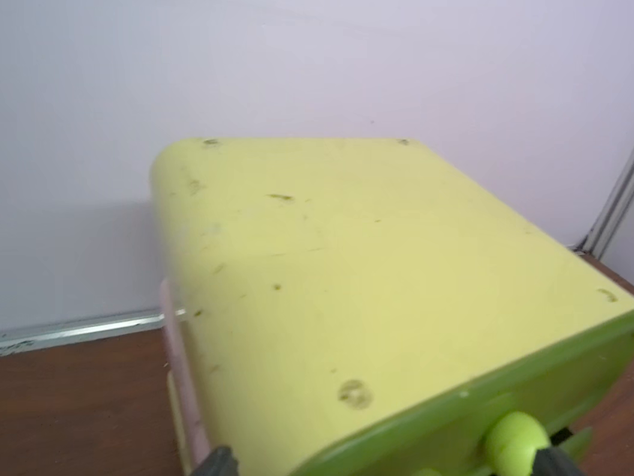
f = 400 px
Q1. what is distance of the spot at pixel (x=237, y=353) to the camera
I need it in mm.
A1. 131 millimeters.

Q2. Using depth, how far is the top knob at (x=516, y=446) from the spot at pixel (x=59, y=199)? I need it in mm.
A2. 376 millimeters.

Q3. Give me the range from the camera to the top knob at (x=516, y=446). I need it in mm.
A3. 137 millimeters.

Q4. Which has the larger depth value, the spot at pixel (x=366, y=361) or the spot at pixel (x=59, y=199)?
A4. The spot at pixel (x=59, y=199).

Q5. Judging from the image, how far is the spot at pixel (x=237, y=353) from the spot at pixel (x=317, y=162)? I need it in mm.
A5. 135 millimeters.

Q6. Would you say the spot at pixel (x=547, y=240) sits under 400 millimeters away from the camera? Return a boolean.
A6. True

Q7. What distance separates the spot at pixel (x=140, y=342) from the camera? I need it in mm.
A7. 423 millimeters.

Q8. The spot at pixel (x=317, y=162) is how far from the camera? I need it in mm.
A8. 240 millimeters.

